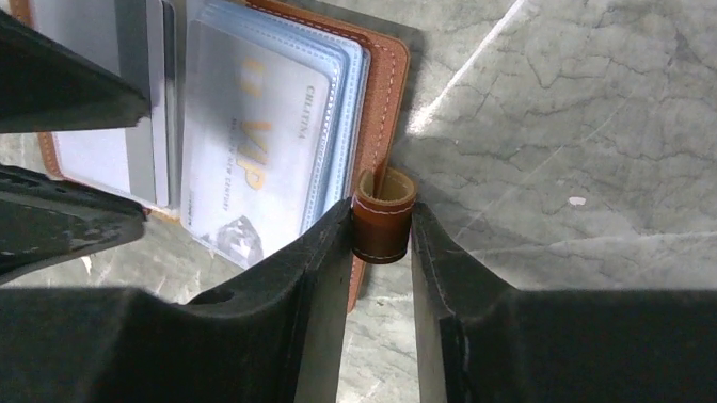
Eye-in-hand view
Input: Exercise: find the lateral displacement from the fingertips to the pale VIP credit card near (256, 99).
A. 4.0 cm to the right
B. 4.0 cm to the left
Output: B. 4.0 cm to the left
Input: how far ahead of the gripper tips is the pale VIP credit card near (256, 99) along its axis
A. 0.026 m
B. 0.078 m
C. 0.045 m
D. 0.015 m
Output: A. 0.026 m
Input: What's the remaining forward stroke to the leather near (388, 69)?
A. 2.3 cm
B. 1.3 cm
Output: A. 2.3 cm
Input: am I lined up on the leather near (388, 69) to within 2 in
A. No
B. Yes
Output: B. Yes
